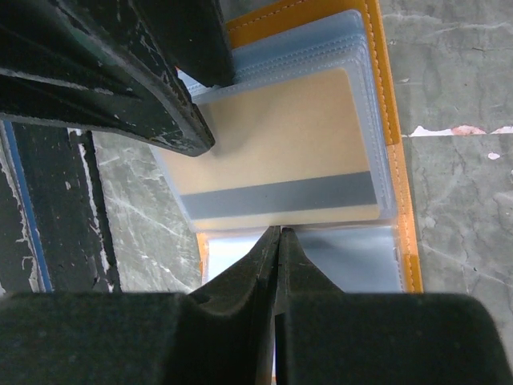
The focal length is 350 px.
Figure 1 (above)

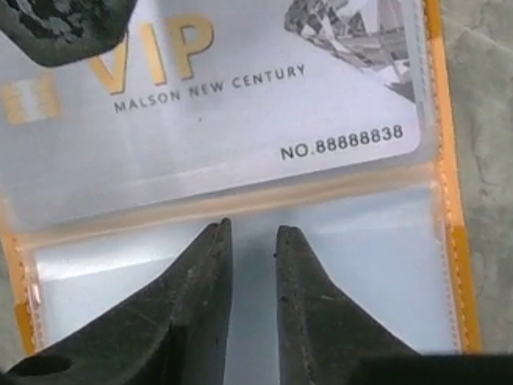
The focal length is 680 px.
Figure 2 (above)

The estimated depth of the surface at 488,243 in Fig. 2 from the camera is 157 millimetres.
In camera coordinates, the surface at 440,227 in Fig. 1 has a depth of 123 millimetres.
